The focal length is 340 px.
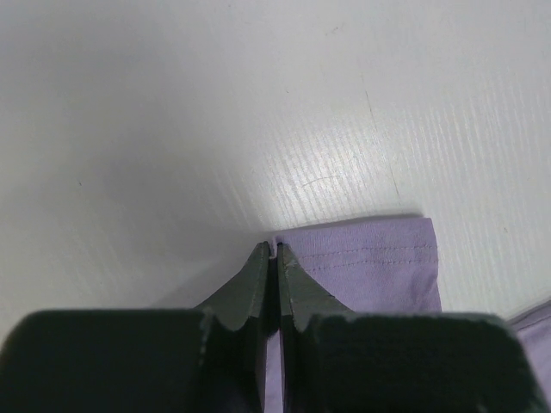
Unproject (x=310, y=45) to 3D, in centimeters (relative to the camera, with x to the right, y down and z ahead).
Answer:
(1.4, -7.1, 14.3)

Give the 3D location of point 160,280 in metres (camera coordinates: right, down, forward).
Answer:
(-0.053, 0.031, 0.153)

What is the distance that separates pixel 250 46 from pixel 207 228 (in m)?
0.080

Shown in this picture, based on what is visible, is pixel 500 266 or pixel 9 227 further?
pixel 500 266

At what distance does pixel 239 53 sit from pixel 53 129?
8.2 cm

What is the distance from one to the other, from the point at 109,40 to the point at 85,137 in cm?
4.0

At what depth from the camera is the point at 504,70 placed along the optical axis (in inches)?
6.24

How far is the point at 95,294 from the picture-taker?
15.1 centimetres

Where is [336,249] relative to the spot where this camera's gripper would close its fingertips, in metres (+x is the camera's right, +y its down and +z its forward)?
(0.029, 0.000, 0.006)

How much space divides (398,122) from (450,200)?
0.156 feet

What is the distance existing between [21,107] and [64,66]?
2.4 centimetres

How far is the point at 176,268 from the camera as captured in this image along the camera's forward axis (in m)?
0.153

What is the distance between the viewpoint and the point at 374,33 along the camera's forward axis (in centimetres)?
14.7

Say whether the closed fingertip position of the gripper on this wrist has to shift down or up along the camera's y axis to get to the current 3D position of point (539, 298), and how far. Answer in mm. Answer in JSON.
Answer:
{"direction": "down", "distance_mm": 30}

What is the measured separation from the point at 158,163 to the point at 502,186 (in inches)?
6.53

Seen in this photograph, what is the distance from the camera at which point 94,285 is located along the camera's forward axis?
150 mm

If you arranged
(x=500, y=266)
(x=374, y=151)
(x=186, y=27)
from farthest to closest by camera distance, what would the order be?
(x=500, y=266) > (x=374, y=151) > (x=186, y=27)

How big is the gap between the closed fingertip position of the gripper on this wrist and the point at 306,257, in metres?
0.016

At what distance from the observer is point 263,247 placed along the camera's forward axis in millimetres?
137

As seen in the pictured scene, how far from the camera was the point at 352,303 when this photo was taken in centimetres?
16.1

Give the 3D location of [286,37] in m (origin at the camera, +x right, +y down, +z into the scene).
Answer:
(0.004, -0.073, 0.141)

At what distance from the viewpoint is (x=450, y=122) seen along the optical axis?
0.159m

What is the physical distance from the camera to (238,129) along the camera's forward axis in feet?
0.477

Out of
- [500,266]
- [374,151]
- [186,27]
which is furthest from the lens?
[500,266]

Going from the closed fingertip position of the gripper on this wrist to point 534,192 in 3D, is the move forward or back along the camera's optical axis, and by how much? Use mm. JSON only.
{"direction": "forward", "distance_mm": 22}

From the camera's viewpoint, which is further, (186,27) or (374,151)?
(374,151)

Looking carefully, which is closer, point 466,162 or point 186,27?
point 186,27
